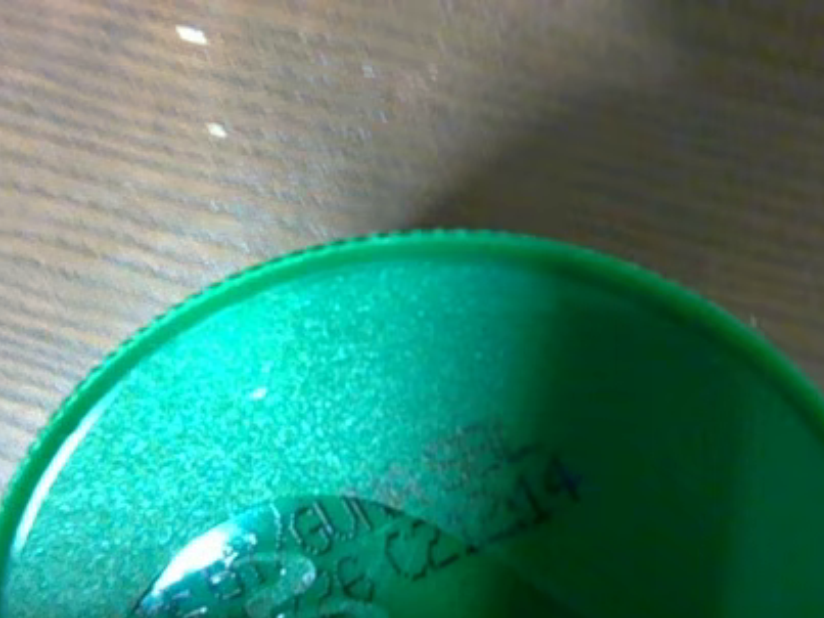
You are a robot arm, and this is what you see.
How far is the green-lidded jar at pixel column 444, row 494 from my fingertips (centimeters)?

It measures 3.5 cm.

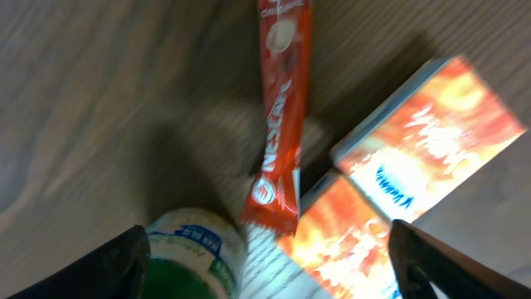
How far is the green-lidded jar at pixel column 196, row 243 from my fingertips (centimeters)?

It measures 3.9 cm.

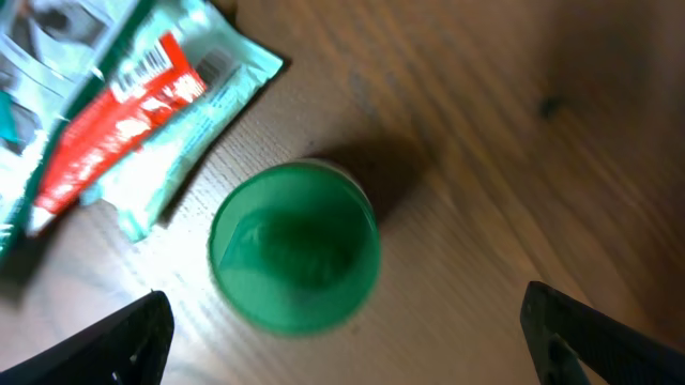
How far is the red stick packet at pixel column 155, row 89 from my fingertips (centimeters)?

It measures 14.0 cm.

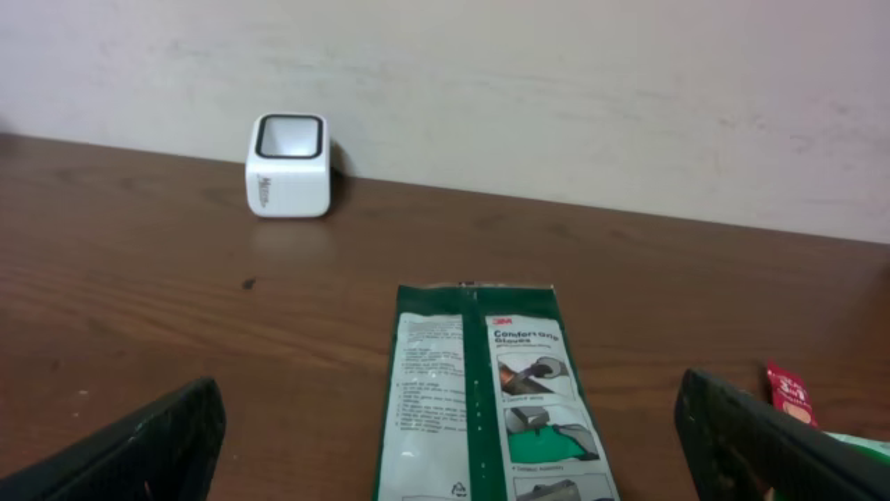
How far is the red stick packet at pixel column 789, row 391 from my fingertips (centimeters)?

It measures 35.8 cm.

